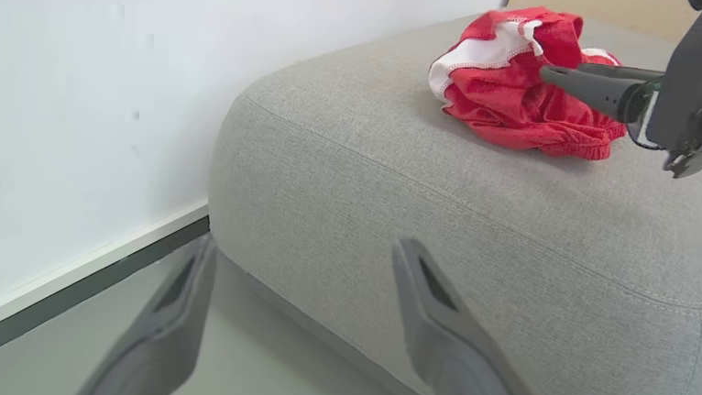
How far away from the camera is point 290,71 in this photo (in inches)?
21.43

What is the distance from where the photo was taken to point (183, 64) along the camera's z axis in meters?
0.576

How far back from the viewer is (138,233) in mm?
619

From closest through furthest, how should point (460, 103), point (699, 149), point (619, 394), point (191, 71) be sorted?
point (699, 149), point (619, 394), point (460, 103), point (191, 71)

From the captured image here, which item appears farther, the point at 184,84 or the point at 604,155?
the point at 184,84

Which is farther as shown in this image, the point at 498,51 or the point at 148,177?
the point at 148,177

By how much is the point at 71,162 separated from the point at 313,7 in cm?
45.0

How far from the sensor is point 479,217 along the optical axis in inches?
15.59

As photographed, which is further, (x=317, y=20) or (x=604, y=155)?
(x=317, y=20)

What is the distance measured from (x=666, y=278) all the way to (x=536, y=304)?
0.323 ft

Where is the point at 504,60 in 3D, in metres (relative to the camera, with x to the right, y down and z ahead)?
(0.139, -0.124, 0.429)

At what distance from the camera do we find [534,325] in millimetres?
374

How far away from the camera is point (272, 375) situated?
557 millimetres

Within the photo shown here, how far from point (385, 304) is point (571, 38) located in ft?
0.931

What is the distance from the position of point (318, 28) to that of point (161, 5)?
31.3 cm

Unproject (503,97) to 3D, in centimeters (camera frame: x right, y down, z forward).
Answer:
(13.6, -8.9, 42.0)

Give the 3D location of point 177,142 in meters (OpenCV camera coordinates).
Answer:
(-0.248, -0.080, 0.620)

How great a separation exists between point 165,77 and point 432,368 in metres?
0.566

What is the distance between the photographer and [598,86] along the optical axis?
323 millimetres

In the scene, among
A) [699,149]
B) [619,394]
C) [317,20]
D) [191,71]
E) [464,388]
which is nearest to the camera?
[464,388]

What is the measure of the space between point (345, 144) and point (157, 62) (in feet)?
0.913

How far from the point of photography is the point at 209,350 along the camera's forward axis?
1.847 feet

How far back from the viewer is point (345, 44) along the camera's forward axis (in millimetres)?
855
